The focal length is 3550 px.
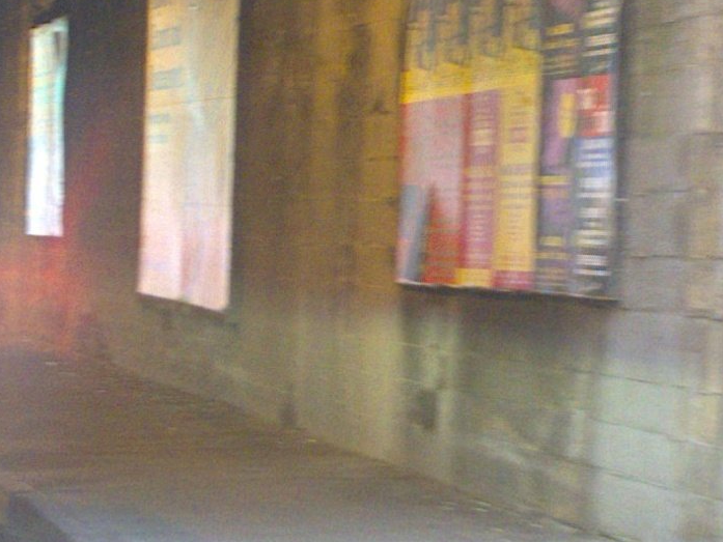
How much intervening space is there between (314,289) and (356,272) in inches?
44.3

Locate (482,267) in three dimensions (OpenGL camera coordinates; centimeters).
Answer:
(54, 1, -1581)

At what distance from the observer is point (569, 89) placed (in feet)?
47.5

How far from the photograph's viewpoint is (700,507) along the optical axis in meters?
12.6

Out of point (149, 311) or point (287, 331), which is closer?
point (287, 331)

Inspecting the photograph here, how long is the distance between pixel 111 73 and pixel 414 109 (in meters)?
11.3

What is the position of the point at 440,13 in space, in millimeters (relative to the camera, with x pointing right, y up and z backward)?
(378, 1220, -16983)

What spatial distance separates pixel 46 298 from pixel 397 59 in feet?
49.2

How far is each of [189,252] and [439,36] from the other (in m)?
7.10

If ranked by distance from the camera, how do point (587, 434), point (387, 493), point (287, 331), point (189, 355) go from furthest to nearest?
point (189, 355), point (287, 331), point (387, 493), point (587, 434)

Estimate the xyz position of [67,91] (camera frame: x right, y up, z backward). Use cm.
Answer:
(-258, 157, -3123)

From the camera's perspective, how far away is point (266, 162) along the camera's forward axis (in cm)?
2104

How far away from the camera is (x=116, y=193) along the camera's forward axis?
2787 cm

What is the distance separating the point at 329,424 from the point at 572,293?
4868 mm

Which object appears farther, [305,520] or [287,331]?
[287,331]

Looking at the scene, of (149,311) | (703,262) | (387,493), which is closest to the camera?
(703,262)

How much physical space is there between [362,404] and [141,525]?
327 centimetres

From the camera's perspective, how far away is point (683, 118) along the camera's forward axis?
42.4 feet

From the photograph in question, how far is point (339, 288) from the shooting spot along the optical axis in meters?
19.1

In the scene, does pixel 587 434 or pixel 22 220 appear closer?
pixel 587 434

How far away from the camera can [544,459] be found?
1481 cm

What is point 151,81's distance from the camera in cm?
2600

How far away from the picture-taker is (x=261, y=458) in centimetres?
1869
